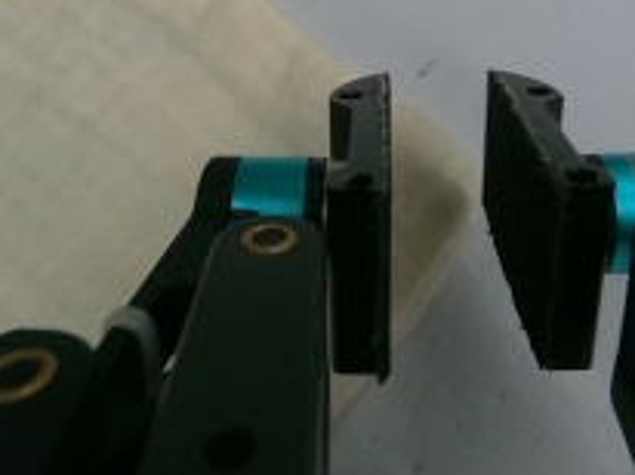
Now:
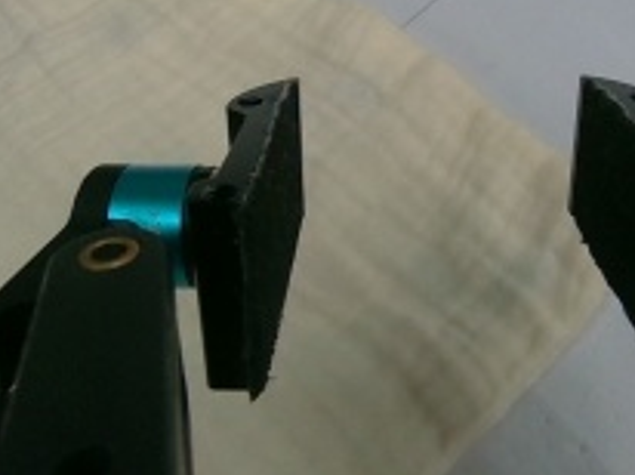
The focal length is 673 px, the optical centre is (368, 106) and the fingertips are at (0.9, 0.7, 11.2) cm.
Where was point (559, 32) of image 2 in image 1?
out of view
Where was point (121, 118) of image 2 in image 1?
out of view
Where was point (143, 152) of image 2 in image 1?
out of view
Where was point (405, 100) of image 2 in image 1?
[204, 40]
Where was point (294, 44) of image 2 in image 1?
out of view
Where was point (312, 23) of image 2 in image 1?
out of view
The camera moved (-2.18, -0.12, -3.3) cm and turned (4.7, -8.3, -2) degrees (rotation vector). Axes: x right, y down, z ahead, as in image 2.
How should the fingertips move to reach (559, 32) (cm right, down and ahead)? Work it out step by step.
Match in image 1: out of view, so can't triangulate
Depth by eye ≈ 17.6 cm
Right of the camera = (x − centre x) × depth / focal length = (559 − 368) × 17.6 / 673 = 5.0 cm
Down from the camera = (y − centre y) × depth / focal length = (32 − 106) × 17.6 / 673 = -1.9 cm
Offset = (right, down, depth) − fingertips = (5.0, -1.9, 17.6) − (0.9, 0.7, 11.2) = (4.1, -2.6, 6.4) cm
Between the fingers? no
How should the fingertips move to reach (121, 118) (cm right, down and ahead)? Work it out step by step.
Match in image 1: out of view, so can't triangulate
Depth by eye ≈ 17.8 cm
Right of the camera = (x − centre x) × depth / focal length = (121 − 368) × 17.8 / 673 = -6.5 cm
Down from the camera = (y − centre y) × depth / focal length = (118 − 106) × 17.8 / 673 = 0.3 cm
Offset = (right, down, depth) − fingertips = (-6.5, 0.3, 17.8) − (0.9, 0.7, 11.2) = (-7.4, -0.4, 6.6) cm
Between the fingers? no
